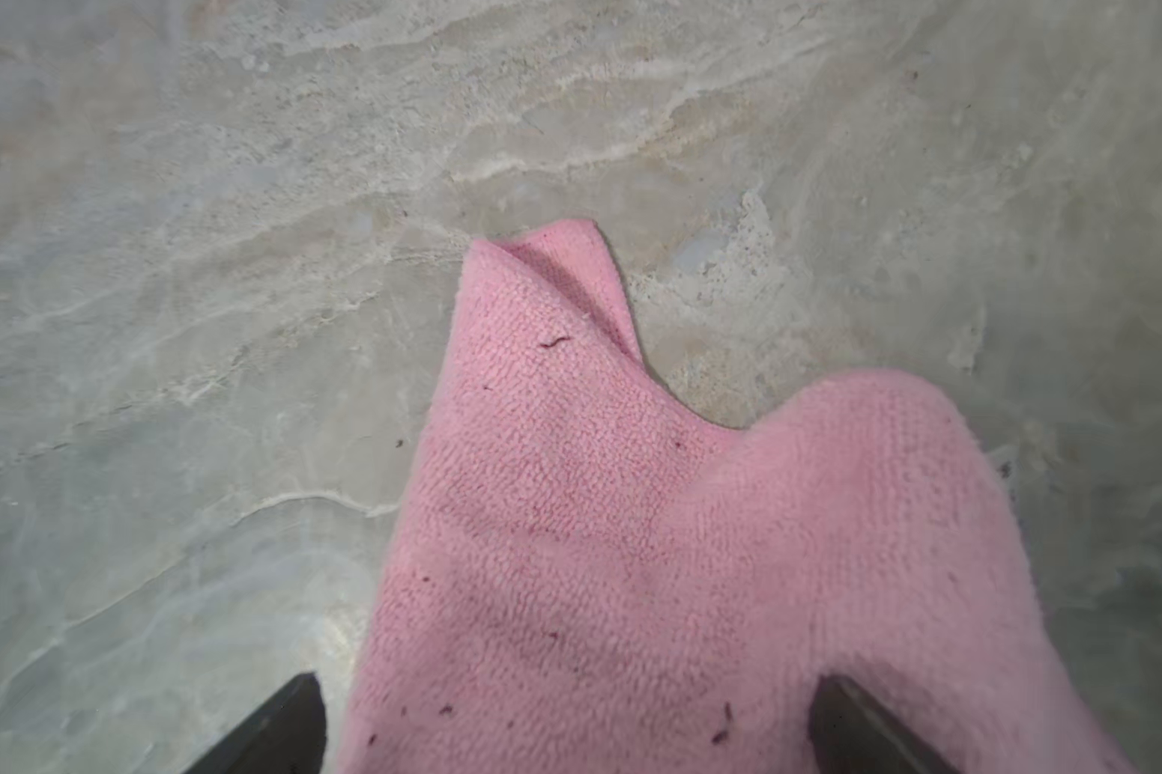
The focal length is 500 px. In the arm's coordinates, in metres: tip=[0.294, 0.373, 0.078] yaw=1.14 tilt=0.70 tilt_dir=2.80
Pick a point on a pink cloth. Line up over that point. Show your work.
Pink cloth: pixel (669, 575)
Going straight down, the gripper lands at: (589, 674)
Offset right in the image ≈ 0.020 m
Offset up in the image ≈ 0.020 m
Image right, in the arm's axes = (cos(yaw), sin(yaw)) = (cos(1.14), sin(1.14)) = (0.418, 0.909)
Image up, in the arm's axes = (-sin(yaw), cos(yaw)) = (-0.909, 0.418)
Move = offset right × image right + offset up × image up = 0.020 × (0.418, 0.909) + 0.020 × (-0.909, 0.418) = (-0.010, 0.027) m
Goal = tip + move = (0.294, 0.373) + (-0.010, 0.027) = (0.284, 0.400) m
Length of the move = √((-0.010)² + 0.027²) = 0.029 m
Lined up before moving (within 0.02 m)? 0.029 ≥ 0.02, so no
